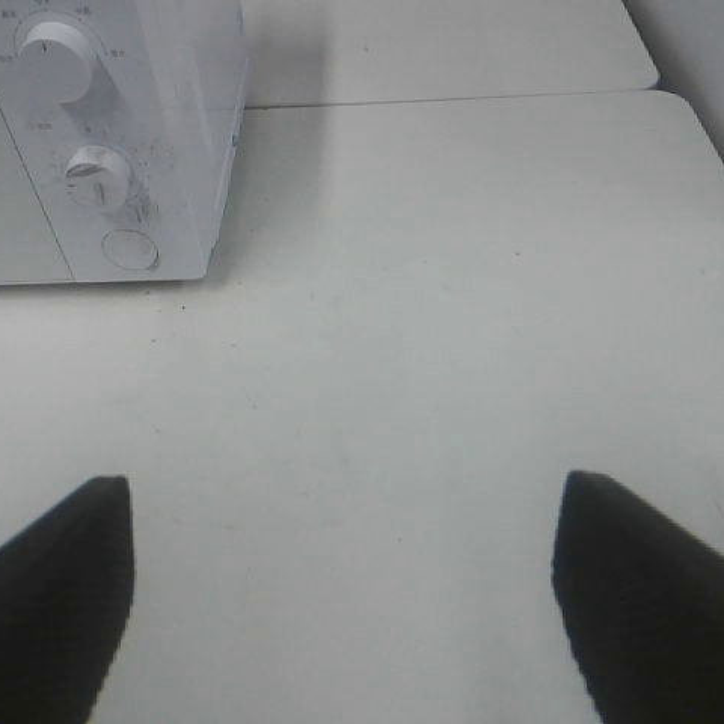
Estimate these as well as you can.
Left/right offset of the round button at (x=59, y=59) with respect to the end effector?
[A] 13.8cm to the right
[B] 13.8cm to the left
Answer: [B] 13.8cm to the left
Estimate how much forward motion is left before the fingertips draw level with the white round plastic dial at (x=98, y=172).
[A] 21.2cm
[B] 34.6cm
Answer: [B] 34.6cm
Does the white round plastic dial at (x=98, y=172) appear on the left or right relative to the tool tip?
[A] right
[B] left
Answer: [B] left
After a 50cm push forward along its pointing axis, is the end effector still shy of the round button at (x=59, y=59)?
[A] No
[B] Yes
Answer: [A] No
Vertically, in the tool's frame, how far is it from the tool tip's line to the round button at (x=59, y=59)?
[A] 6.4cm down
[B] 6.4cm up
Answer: [B] 6.4cm up
